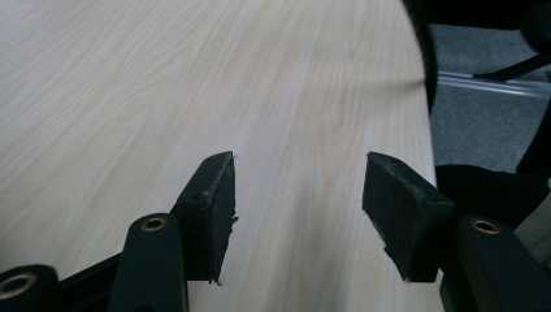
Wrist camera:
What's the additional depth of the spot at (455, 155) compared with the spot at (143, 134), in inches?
About 31.4 inches

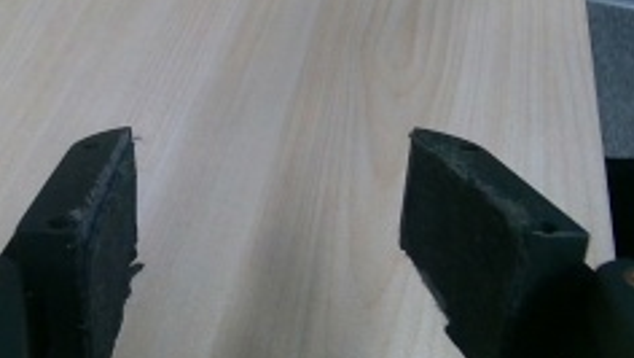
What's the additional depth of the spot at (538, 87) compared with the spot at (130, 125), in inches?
About 1.3 inches

